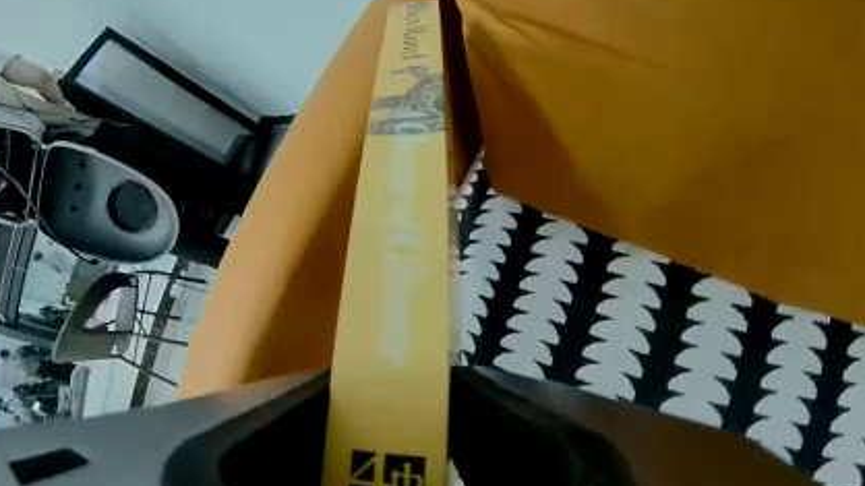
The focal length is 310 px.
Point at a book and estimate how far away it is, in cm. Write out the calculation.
Position in the image: (392, 251)
Edge pixels: (344, 276), (455, 282)
Size in pixels = √((455 - 344)² + (282 - 276)²) = 111 px
True size ≈ 3.5 cm
Depth = focal length · true size / size in pixels = 310 · 3.5 / 111 = 9.8 cm
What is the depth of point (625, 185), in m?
0.193
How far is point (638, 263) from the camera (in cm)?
21.9
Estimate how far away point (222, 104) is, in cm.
146.6
